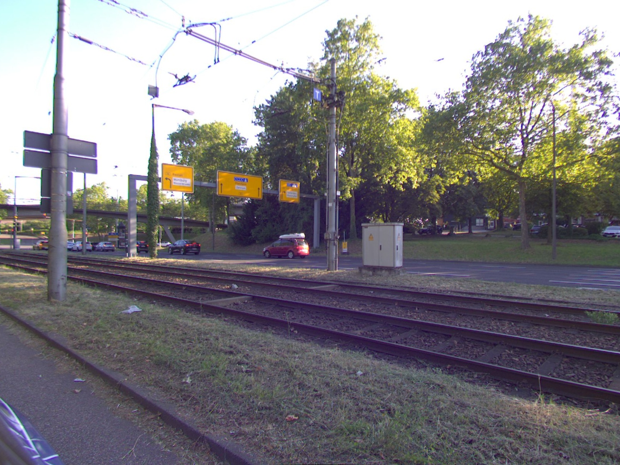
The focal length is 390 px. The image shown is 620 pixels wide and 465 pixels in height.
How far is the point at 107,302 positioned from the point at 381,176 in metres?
37.3

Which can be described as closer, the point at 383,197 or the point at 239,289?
the point at 239,289

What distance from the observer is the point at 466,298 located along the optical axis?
9.18 metres

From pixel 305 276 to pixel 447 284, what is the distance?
536 centimetres

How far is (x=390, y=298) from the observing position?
33.4ft

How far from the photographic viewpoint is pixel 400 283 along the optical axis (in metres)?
11.6

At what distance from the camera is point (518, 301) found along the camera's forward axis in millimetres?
8899

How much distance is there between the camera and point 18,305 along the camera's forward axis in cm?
821

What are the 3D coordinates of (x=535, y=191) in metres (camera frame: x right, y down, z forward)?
(22.33, -3.96, 37.29)

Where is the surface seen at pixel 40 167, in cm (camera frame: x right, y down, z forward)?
(-576, -136, 850)

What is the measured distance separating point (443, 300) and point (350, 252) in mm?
27920

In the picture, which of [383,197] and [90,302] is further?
[383,197]

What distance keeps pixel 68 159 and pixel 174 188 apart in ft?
70.0

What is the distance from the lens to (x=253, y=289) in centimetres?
1207

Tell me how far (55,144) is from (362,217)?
1444 inches

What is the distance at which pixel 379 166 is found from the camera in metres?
40.9

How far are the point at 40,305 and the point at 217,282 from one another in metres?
6.27

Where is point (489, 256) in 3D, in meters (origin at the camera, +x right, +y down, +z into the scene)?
(13.17, 1.72, 27.88)

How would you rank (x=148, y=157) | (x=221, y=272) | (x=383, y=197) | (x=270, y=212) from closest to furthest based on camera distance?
(x=221, y=272) → (x=148, y=157) → (x=383, y=197) → (x=270, y=212)

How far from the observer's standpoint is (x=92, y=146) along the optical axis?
9.28 meters

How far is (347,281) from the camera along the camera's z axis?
42.1 feet

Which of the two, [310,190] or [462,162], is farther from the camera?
[310,190]

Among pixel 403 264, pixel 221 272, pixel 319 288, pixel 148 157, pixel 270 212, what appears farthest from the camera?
pixel 270 212
